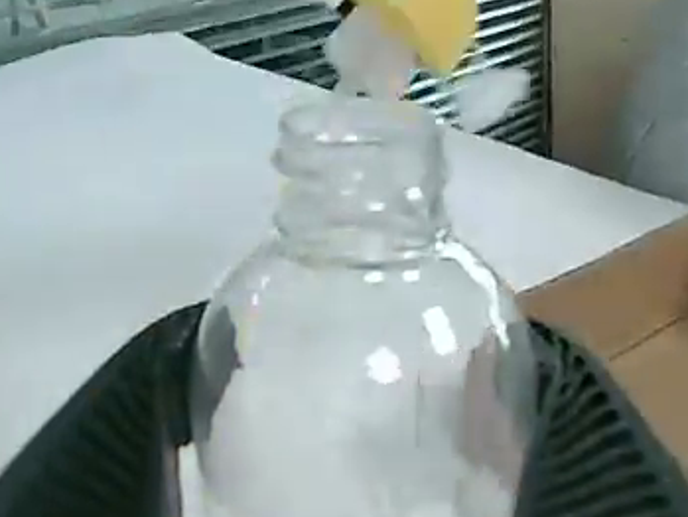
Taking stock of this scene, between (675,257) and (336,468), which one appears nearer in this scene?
(336,468)

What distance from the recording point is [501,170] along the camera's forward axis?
586 mm

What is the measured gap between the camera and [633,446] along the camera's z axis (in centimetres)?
10.1

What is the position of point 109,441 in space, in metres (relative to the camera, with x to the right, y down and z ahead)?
(-0.027, 0.021, 0.104)

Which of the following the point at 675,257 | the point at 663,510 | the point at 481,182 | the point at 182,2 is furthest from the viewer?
the point at 182,2

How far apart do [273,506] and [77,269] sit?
1.183 ft

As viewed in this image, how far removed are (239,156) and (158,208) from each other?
91 mm

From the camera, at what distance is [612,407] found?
0.108 m

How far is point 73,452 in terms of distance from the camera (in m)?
0.102

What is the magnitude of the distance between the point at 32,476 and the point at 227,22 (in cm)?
87.4

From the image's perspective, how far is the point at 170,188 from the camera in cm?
54.3

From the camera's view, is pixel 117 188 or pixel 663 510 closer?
pixel 663 510

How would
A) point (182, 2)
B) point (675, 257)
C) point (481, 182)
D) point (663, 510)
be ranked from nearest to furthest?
point (663, 510), point (675, 257), point (481, 182), point (182, 2)

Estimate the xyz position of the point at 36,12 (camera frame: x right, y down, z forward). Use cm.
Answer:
(-26.5, -21.2, 77.1)

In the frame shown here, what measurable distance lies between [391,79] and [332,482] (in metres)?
0.148

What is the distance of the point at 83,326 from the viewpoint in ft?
1.327

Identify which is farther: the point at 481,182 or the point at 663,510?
the point at 481,182

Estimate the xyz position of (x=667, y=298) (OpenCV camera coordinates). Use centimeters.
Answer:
(15.2, 1.9, 41.3)

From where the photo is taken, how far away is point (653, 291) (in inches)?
15.95

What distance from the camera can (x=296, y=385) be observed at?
0.110 meters

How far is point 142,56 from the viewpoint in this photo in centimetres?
78.8

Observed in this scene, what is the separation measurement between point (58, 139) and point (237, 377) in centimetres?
53.7
